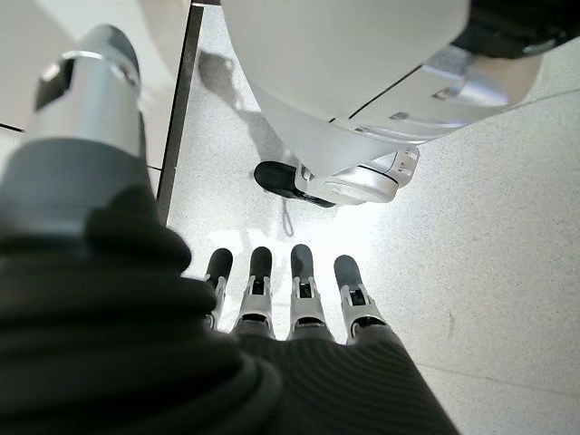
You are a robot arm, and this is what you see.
**Question:** From this vantage point, how far off is point (165,85) (millimetres)?
**Answer:** 502

**Question:** Does the gap between the lens and point (449,261) exceed 220 millimeters?
**Answer:** Yes.

**Question:** Looking at this photo, what's the depth of point (531,384) (millimetres)?
**Answer:** 504

**Question:** For the log: distance between point (565,309) and point (527,255) (millimetres)?
**Answer:** 130

**Question:** Where along the depth axis is point (219,128), counting from the camera (millimetres)?
**Answer:** 583

**Question:** Find the distance between point (555,292) and the camera. (Unit: millimetres)
**Answer:** 496

**Question:** Point (565,309) — depth (millimetres)?
**Answer:** 494

